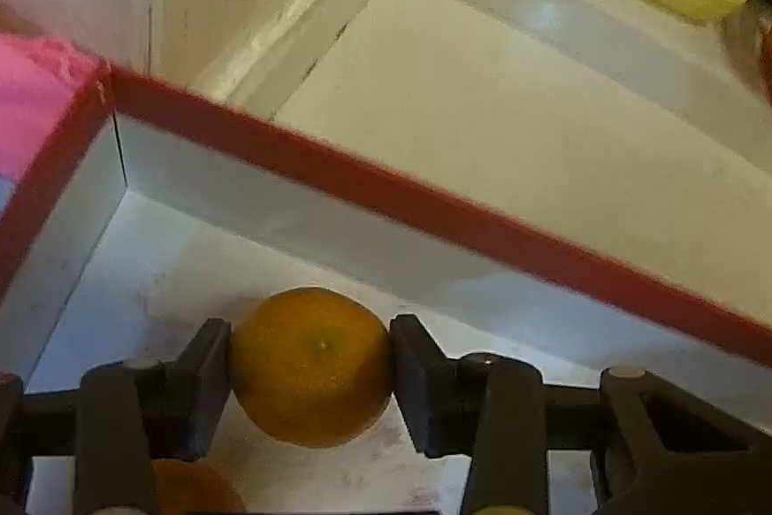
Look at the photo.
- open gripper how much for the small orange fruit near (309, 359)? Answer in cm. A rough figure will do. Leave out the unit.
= 3
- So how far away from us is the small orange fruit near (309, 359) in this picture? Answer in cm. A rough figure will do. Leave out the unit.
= 12
